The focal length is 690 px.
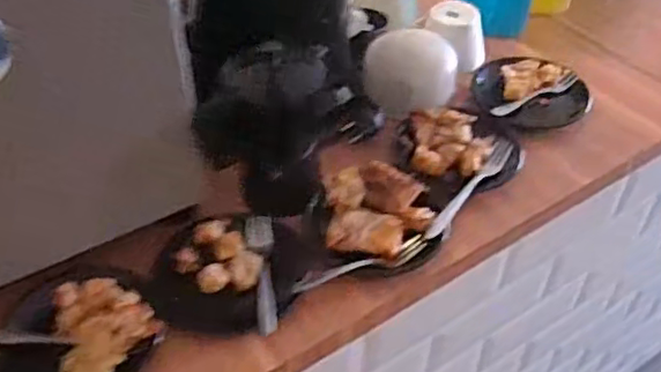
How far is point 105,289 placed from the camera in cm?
62.4

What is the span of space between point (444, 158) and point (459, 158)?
1.6 centimetres

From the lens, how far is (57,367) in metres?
0.572

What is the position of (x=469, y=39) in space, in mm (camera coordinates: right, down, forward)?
(177, -186, 872)

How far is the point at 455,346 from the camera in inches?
32.96

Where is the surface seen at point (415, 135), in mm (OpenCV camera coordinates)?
(96, -57, 771)

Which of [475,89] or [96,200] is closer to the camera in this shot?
[96,200]

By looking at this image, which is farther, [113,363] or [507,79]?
[507,79]

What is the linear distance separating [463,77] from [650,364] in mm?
1035

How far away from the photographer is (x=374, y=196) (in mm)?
707

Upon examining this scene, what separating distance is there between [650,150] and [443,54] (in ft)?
0.895

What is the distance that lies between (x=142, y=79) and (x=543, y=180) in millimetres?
431

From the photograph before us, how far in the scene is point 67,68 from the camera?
64.8 cm

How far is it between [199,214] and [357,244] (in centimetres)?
17.1

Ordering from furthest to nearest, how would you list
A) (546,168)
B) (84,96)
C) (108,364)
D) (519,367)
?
(519,367) → (546,168) → (84,96) → (108,364)

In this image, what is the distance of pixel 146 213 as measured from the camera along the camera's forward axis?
0.698 metres

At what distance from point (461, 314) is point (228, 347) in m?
0.295

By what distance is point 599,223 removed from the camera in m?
0.871

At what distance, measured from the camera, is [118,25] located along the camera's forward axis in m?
0.659

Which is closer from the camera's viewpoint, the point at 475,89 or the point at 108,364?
the point at 108,364

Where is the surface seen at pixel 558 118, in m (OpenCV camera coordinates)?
(0.274, -0.081, 0.824)

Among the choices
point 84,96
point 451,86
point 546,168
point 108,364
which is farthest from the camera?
point 451,86

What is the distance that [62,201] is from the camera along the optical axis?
2.199 ft
